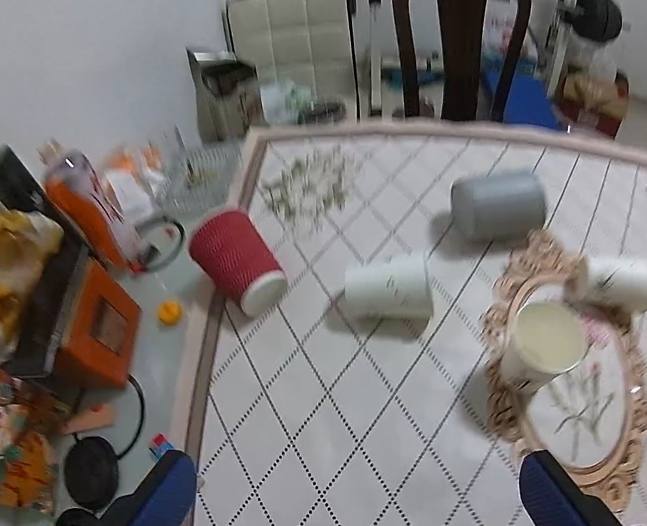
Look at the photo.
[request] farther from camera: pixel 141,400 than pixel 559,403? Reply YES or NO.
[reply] YES
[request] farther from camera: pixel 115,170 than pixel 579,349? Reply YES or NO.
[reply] YES
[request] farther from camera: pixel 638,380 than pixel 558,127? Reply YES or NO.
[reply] NO
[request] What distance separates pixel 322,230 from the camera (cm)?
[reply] 52.1cm
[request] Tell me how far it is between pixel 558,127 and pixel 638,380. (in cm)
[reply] 149.5cm
